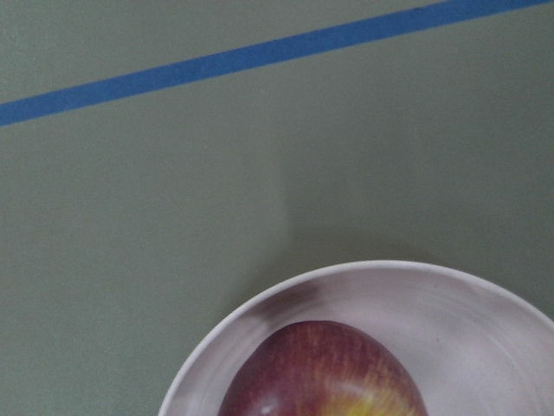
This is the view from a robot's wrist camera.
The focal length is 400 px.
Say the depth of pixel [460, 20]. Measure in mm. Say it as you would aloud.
One hundred seventy-seven millimetres

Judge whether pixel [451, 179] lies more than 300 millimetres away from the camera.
No

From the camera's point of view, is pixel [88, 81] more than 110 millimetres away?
Yes

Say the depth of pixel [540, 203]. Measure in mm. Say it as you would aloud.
One hundred eighty-one millimetres

